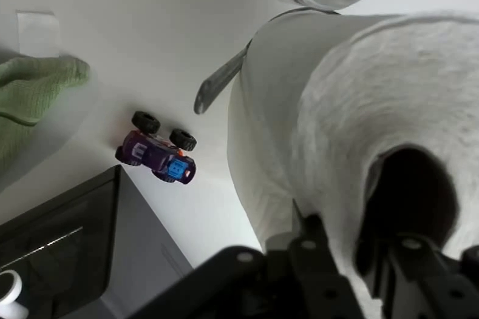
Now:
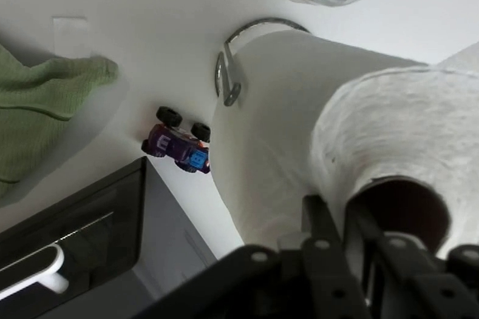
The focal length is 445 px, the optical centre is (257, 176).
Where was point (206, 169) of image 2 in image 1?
[185, 179]
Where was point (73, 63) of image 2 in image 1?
[39, 63]
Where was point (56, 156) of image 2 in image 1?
[21, 164]
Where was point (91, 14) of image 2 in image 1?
[59, 10]
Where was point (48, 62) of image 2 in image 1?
[12, 62]
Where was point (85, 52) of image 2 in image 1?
[53, 51]
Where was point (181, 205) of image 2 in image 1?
[158, 217]
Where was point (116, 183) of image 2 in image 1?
[87, 194]
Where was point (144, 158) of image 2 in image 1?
[118, 167]
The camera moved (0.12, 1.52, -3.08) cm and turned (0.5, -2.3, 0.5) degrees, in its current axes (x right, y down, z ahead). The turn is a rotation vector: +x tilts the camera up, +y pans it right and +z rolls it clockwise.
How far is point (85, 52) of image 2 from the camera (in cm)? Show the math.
Same point in image 1: (53, 51)
Lens distortion: small
Without the rotation = (53, 51) rotated by (-0.5, 2.3, -0.5) degrees = (74, 59)
Disparity in x = 74 − 85 = -11 px
Pixels from centre = 74 − 257 = -183 px
Depth = (focal length × move right − pixels from centre × move ahead) / disparity = (445 × 0.12 − (-183) × (-3.08)) / (-11) = (53.4 − 563.64) / (-11) = -510.24 / (-11) = 46.4 cm
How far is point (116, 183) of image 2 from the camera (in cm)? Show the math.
Same point in image 1: (87, 194)
Lens distortion: small
Without the rotation = (87, 194) rotated by (-0.5, 2.3, -0.5) degrees = (107, 199)
Disparity in y = 199 − 183 = 16 px
Pixels from centre = 199 − 176 = 23 px
Depth = (focal length × move down − pixels from centre × move ahead) / disparity = (445 × 1.52 − 23 × (-3.08)) / 16 = (676.4 − (-70.84)) / 16 = 747.24 / 16 = 46.7 cm
